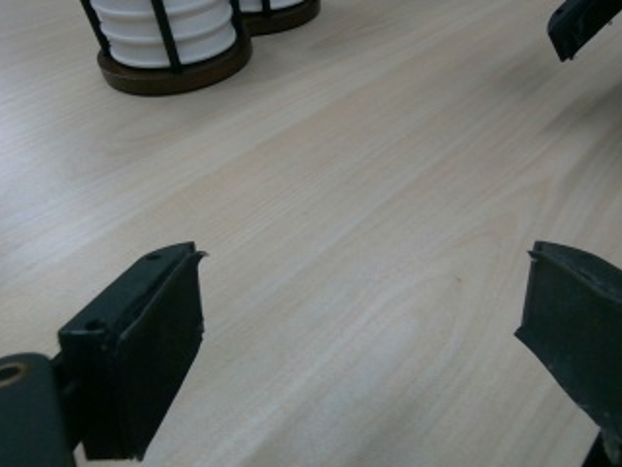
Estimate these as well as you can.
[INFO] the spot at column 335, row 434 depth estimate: 5.0 inches
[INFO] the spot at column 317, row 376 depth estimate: 5.5 inches
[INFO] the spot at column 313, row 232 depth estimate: 7.3 inches
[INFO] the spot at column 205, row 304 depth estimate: 6.4 inches
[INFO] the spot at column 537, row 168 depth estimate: 8.0 inches
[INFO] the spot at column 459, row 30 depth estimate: 12.4 inches
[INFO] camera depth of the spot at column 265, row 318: 6.2 inches
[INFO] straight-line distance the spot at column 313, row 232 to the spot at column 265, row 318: 1.8 inches
